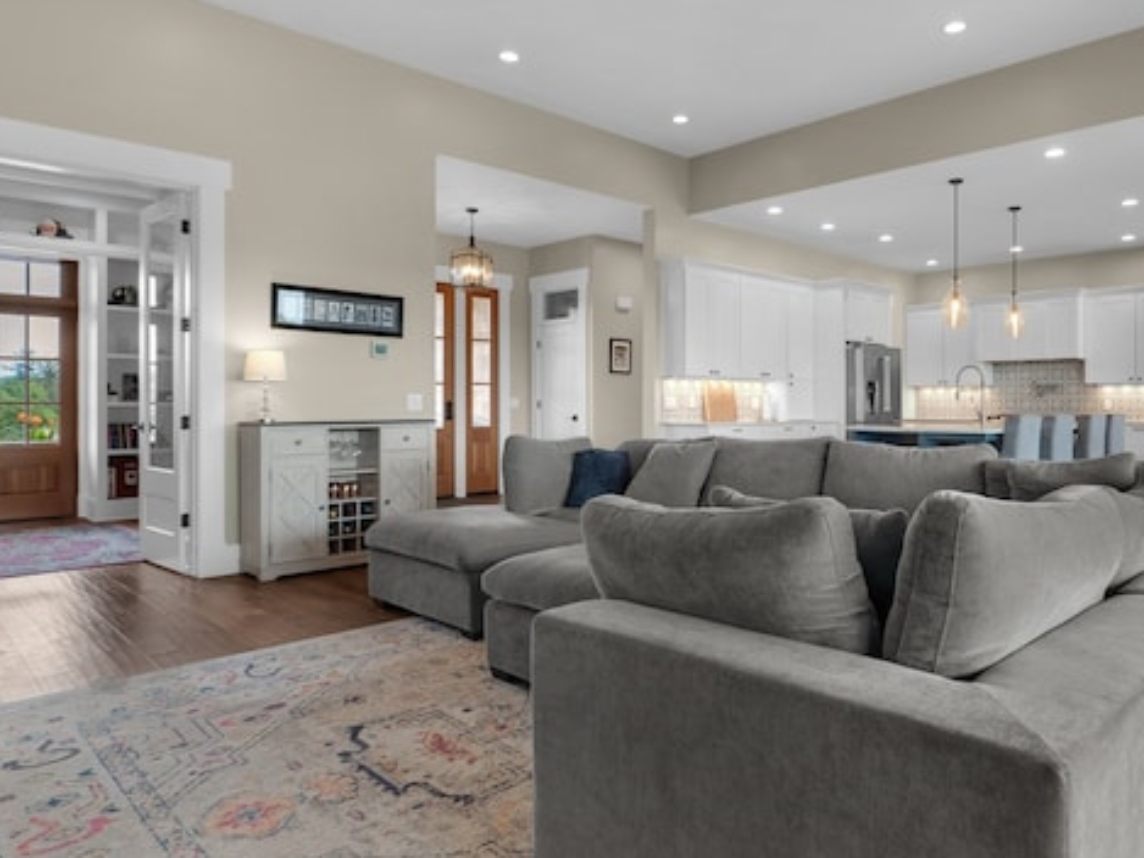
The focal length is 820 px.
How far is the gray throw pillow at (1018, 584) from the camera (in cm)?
128.6
